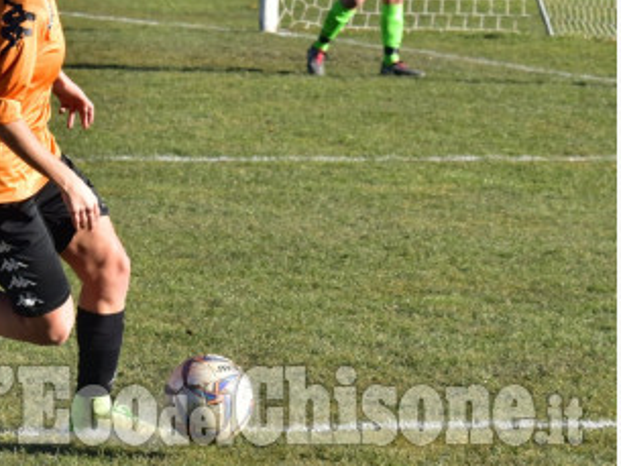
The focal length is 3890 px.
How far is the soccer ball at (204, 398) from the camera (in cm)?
1000.0
